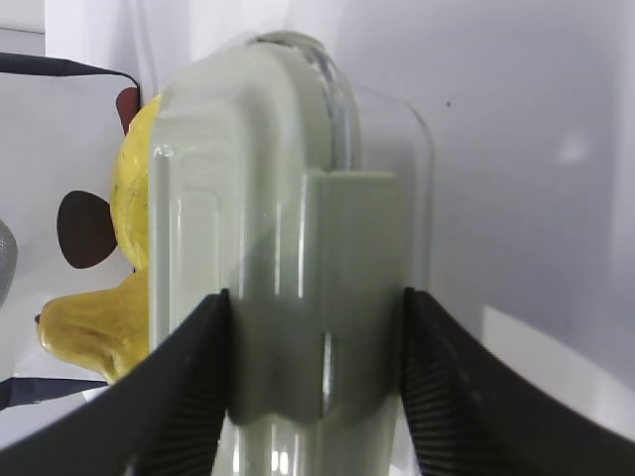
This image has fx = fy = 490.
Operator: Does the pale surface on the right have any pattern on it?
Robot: No, it looks plain and smooth, with no obvious pattern.
Operator: The fruit near x=130, y=228 is how far from the camera? Use cm. Format: JSON
Robot: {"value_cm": 32.0}
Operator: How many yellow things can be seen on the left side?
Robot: There are two yellow things.
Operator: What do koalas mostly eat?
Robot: Koalas mostly eat eucalyptus leaves.
Operator: What is the depth value of the point near x=289, y=198? Use cm. Format: JSON
Robot: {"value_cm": 10.1}
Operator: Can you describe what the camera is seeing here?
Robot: A pale green, rounded object fills the middle of the view, close to the camera and between dark, blurry gripper fingers at the bottom. Yellow items and a dark brown round shape sit to its left, and the surface around them is plain and whitish grey.
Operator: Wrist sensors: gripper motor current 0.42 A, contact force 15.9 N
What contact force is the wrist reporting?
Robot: 15.9 N
